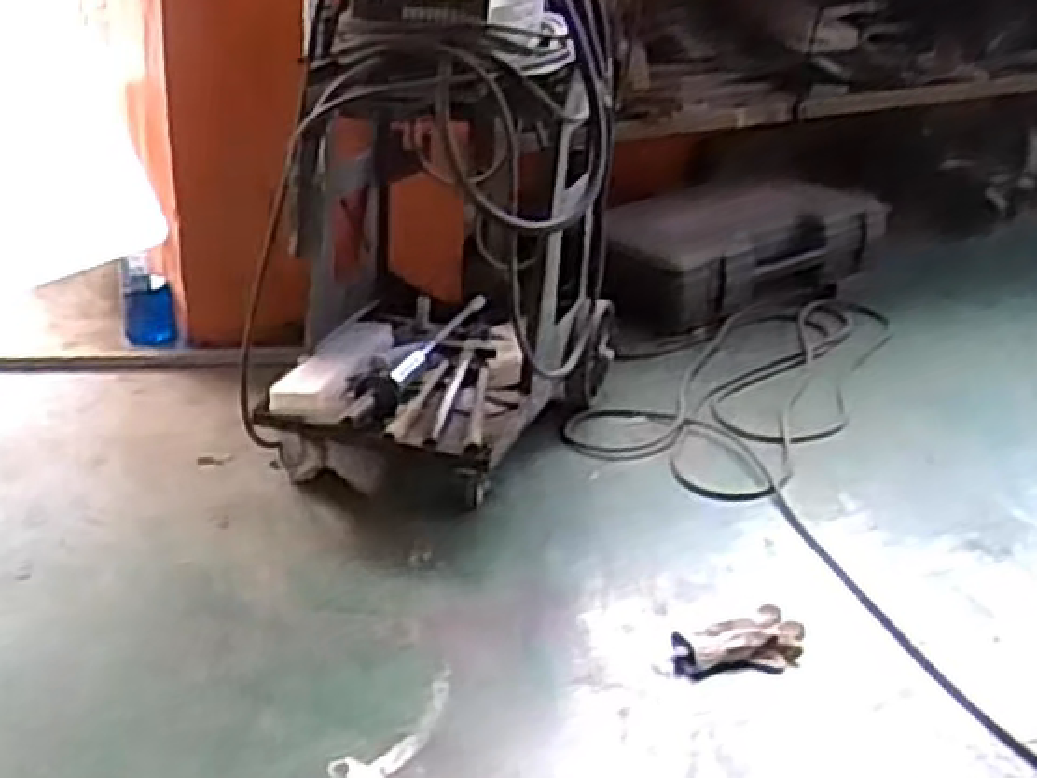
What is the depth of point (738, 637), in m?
1.511
